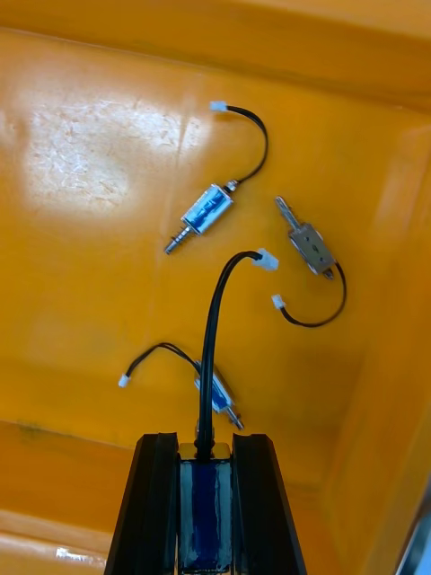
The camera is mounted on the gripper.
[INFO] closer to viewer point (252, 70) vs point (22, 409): point (252, 70)
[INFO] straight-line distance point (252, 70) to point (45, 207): 16 cm
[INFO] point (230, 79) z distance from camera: 21 cm
